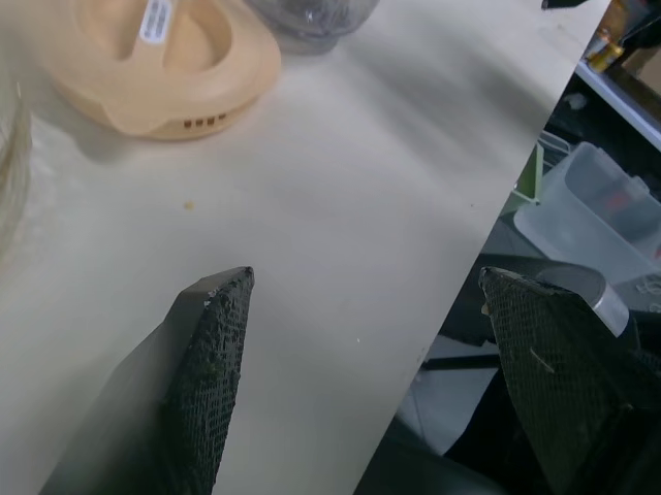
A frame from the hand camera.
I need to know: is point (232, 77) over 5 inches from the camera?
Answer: Yes.
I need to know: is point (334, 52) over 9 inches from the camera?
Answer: Yes.
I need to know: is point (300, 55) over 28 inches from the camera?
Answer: No.
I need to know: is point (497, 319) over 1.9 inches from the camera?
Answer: Yes.
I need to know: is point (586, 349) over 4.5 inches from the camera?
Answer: No.
